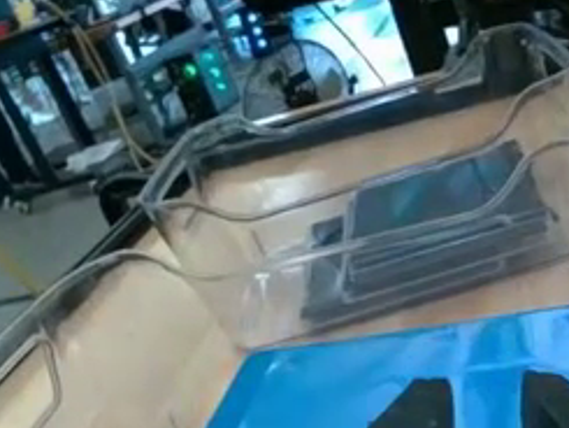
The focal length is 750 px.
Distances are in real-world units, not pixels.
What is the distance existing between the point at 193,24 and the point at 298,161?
13.063 ft

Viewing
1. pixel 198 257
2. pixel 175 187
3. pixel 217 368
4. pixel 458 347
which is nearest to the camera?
pixel 458 347

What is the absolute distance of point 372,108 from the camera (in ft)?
2.506

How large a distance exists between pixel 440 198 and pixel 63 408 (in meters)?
0.265

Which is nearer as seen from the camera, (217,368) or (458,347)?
(458,347)

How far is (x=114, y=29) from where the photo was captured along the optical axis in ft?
14.265

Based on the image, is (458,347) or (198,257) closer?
(458,347)

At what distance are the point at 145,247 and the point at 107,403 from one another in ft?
0.814

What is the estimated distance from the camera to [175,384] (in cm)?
43.7

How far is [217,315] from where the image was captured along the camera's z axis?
0.474 metres

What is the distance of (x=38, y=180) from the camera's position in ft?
13.963

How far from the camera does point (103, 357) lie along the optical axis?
1.666 ft

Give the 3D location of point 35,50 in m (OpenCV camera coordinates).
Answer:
(-1.199, -0.800, 4.013)

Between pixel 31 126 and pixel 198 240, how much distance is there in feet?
12.570

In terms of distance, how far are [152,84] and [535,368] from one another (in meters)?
4.383

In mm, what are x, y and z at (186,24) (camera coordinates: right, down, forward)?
(-538, -1086, 4566)

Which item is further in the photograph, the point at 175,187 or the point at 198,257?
the point at 175,187

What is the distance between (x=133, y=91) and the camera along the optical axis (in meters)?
4.437

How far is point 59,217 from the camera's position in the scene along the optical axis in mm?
3725

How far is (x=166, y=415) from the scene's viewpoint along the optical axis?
1.347 feet

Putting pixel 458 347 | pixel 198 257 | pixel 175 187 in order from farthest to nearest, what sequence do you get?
pixel 175 187 → pixel 198 257 → pixel 458 347

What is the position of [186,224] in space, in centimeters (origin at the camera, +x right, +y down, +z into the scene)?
(-8.3, 1.0, 69.3)

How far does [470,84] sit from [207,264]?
319 millimetres
